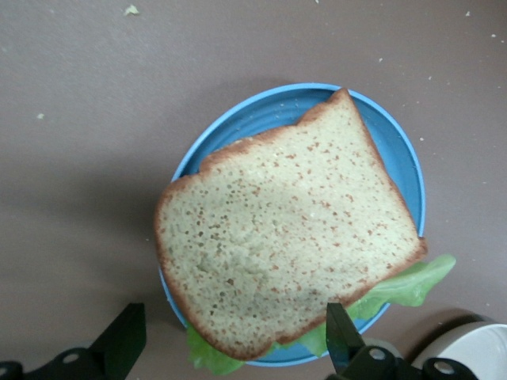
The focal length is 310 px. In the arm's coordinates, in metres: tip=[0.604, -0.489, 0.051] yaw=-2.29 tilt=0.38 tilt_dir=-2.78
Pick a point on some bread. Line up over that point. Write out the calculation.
Bread: at (289, 229)
Where the gripper would land: (230, 296)
Offset right in the image ≈ 0.038 m
Offset up in the image ≈ 0.034 m
Image right, in the arm's axes = (cos(yaw), sin(yaw)) = (cos(-2.29), sin(-2.29)) = (-0.659, -0.752)
Image up, in the arm's axes = (-sin(yaw), cos(yaw)) = (0.752, -0.659)
Move = offset right × image right + offset up × image up = 0.038 × (-0.659, -0.752) + 0.034 × (0.752, -0.659) = (0.001, -0.051) m
Goal = tip + move = (0.604, -0.489) + (0.001, -0.051) = (0.605, -0.540) m
Length of the move = √(0.001² + (-0.051)²) = 0.051 m
Lined up before moving (within 0.02 m)? 0.051 ≥ 0.02, so no
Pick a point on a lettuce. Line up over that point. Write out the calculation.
Lettuce: at (412, 285)
Where the gripper would land: (230, 296)
Offset right in the image ≈ 0.119 m
Offset up in the image ≈ -0.011 m, after correcting for the viewing angle (in raw pixels, the point is above the landing spot)
Image right, in the arm's axes = (cos(yaw), sin(yaw)) = (cos(-2.29), sin(-2.29)) = (-0.659, -0.752)
Image up, in the arm's axes = (-sin(yaw), cos(yaw)) = (0.752, -0.659)
Move = offset right × image right + offset up × image up = 0.119 × (-0.659, -0.752) + (-0.011) × (0.752, -0.659) = (-0.087, -0.082) m
Goal = tip + move = (0.604, -0.489) + (-0.087, -0.082) = (0.517, -0.571) m
Length of the move = √((-0.087)² + (-0.082)²) = 0.120 m
Lined up before moving (within 0.02 m)? 0.120 ≥ 0.02, so no
